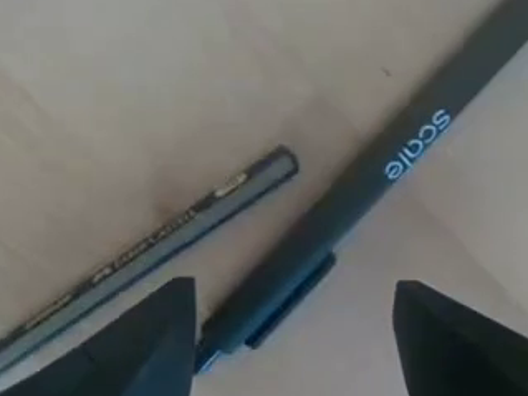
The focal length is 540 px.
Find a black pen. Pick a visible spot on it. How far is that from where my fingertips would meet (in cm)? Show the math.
Where the fingertips would meet: at (303, 311), depth ≈ 10.9 cm
Black pen: at (297, 262), depth ≈ 12.4 cm
Ahead = object depth - fingertip depth = 12.4 - 10.9 = 1.5 cm
Right of the fingertips ≈ 0.0 cm
Down from the fingertips ≈ -0.9 cm
Straight-line distance = √(ahead² + right² + down²) = √(1.5² + 0.0² + (-0.9)²) = 1.7 cm
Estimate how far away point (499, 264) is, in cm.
12.7
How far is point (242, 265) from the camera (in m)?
0.127
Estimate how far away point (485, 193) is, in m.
0.123
